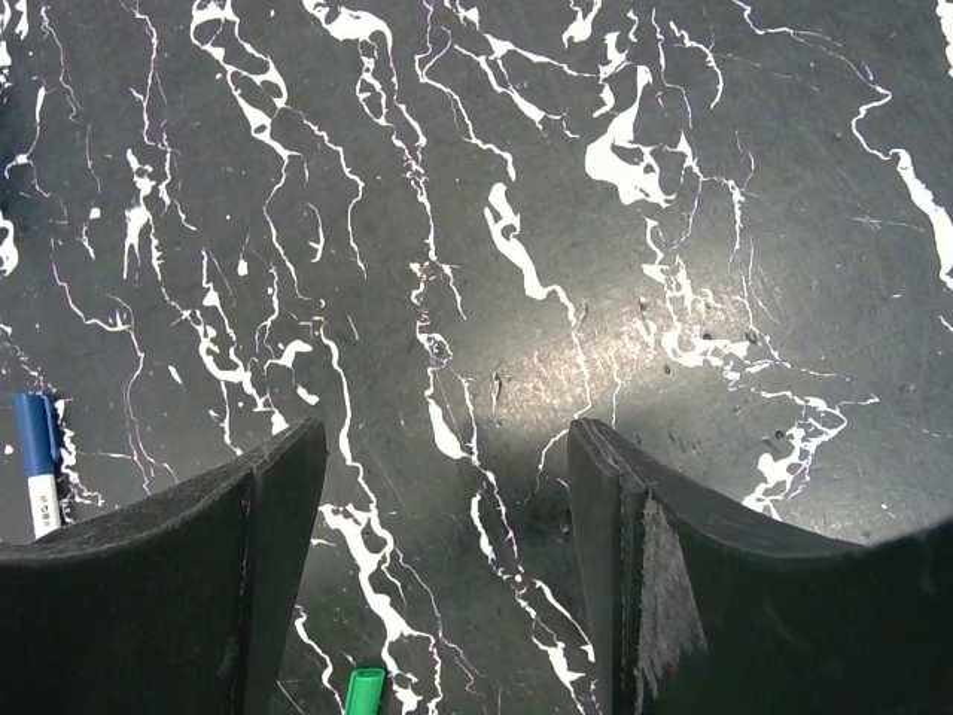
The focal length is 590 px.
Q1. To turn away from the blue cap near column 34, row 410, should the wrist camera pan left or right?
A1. Right

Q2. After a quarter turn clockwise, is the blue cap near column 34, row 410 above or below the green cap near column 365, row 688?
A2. Above

